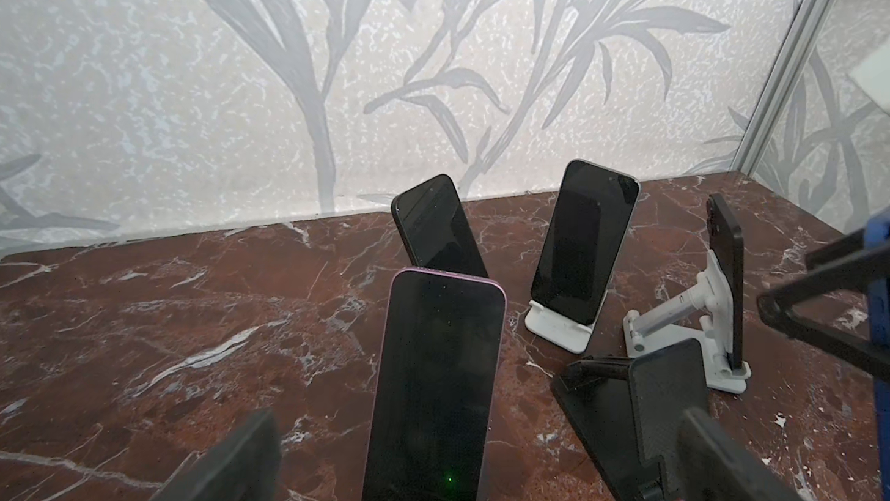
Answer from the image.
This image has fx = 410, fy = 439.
**Given the gripper's current pointing direction, how far ahead of the fingertips is the blue phone located at (885, 406) in millimeters? No need to be exact.**
Depth-wise, along the approach, the blue phone located at (885, 406) lies in front of the fingers by 64 millimetres.

**How far left or right should I steer the arm to line up with the blue phone located at (885, 406) in millimeters? No need to be exact.**
Seen from the wrist camera, the blue phone located at (885, 406) is offset from the fingertips by 185 millimetres to the right.

